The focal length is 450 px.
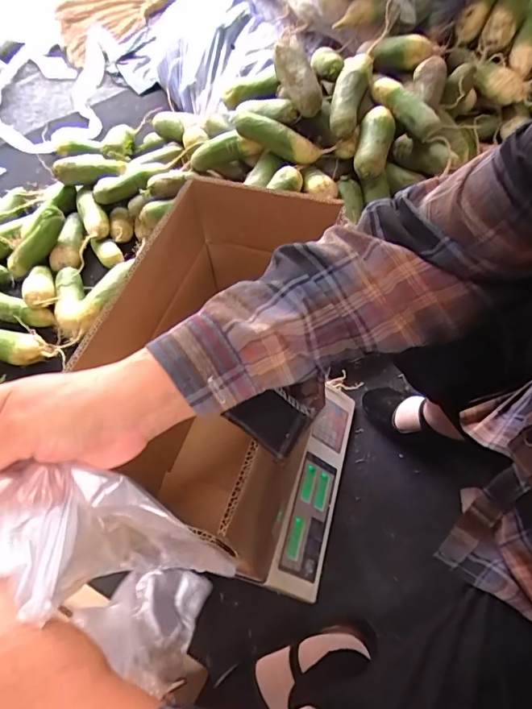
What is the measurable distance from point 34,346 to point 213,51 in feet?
2.946

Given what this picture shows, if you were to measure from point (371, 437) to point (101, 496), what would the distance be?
59.1 cm

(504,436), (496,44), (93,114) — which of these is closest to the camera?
(504,436)

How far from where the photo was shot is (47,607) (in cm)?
29.4

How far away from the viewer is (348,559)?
0.695m

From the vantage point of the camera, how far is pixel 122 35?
170.1 cm

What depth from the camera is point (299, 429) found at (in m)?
0.351

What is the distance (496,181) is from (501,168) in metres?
0.011

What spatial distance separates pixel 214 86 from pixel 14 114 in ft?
2.305

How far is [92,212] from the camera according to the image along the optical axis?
100.2 centimetres

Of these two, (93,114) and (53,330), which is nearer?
(53,330)

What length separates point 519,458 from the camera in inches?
12.55

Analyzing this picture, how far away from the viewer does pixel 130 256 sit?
3.190 feet

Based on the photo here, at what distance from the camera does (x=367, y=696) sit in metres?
0.333

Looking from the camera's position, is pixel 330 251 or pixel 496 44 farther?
pixel 496 44

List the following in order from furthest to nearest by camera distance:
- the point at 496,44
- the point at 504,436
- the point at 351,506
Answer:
1. the point at 496,44
2. the point at 351,506
3. the point at 504,436

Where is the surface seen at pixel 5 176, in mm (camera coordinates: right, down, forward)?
(-719, -490, 1241)

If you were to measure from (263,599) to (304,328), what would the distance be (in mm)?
534

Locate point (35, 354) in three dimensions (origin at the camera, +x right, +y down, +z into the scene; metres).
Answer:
(-0.439, -0.001, 0.857)

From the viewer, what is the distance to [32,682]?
26.9 cm

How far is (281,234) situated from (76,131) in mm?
1069

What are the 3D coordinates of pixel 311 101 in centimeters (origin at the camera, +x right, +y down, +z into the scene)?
(9.2, -50.8, 90.5)

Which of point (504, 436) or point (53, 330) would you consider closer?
point (504, 436)
